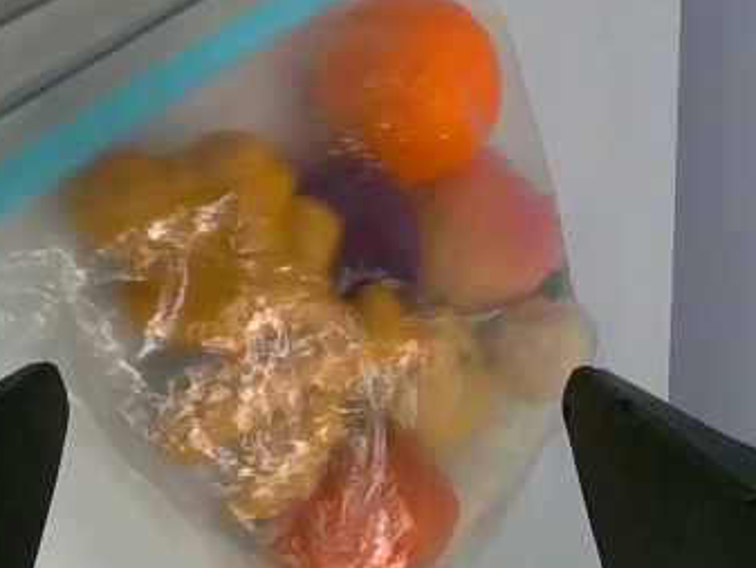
In the frame, the bag at pixel (286, 261) relative to the food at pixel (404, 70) is on the left.
The vertical direction in the picture that takes the food to the bag at pixel (286, 261) is down.
